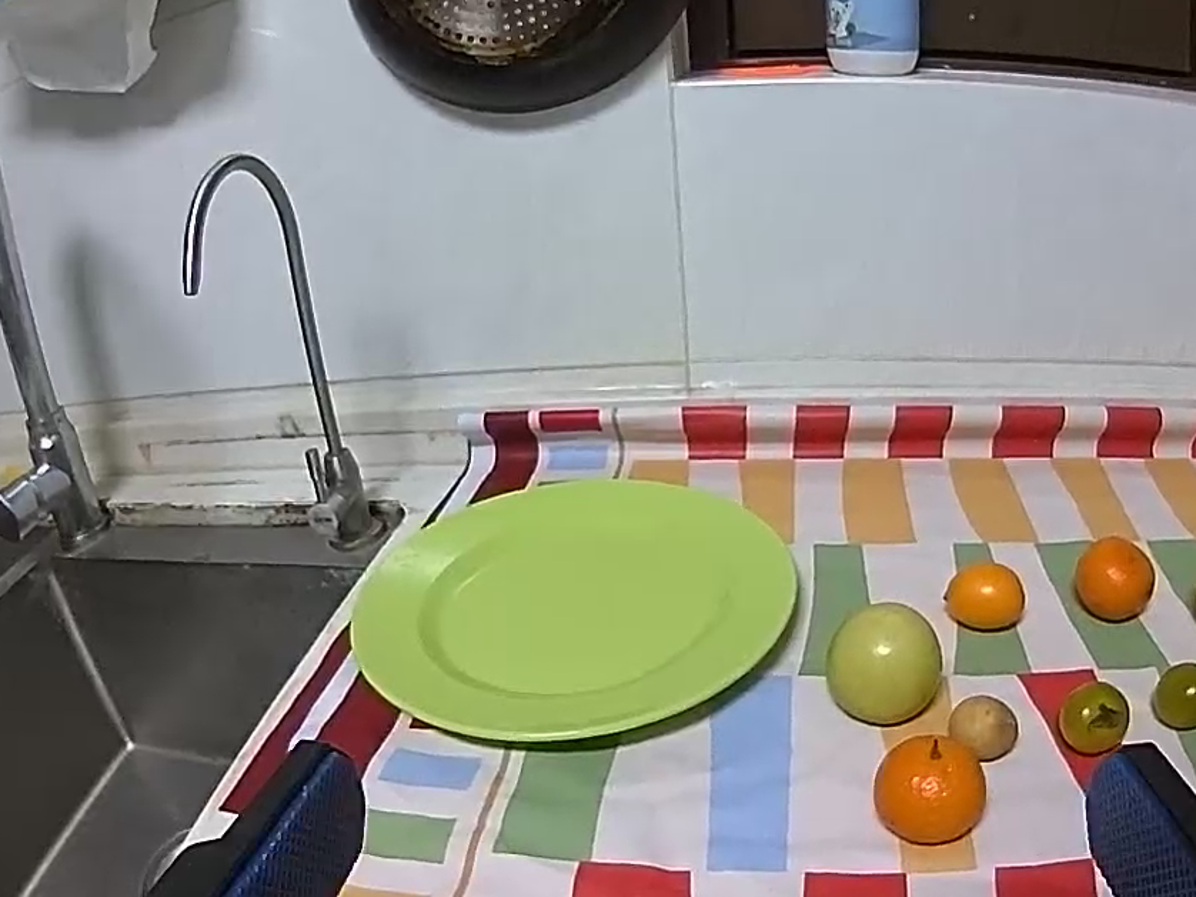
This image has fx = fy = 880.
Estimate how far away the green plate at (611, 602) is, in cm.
42.6
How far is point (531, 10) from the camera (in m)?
0.44
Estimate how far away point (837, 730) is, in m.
0.35
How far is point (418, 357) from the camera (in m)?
0.59
